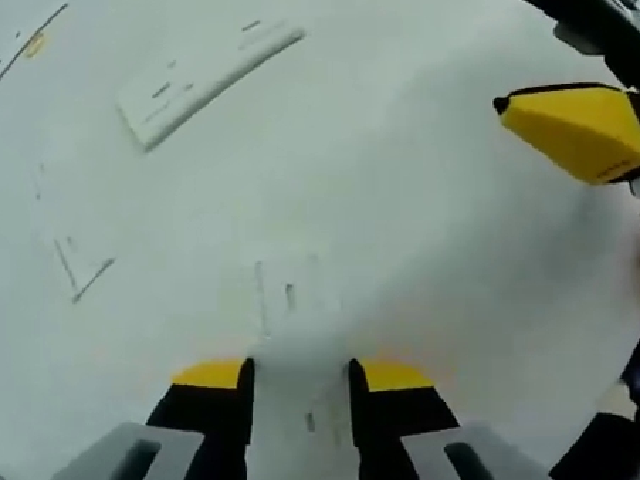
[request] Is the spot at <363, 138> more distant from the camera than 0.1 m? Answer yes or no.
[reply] Yes.
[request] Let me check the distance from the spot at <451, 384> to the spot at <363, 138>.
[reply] About 0.129 m.
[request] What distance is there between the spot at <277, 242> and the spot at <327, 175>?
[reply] About 0.038 m.
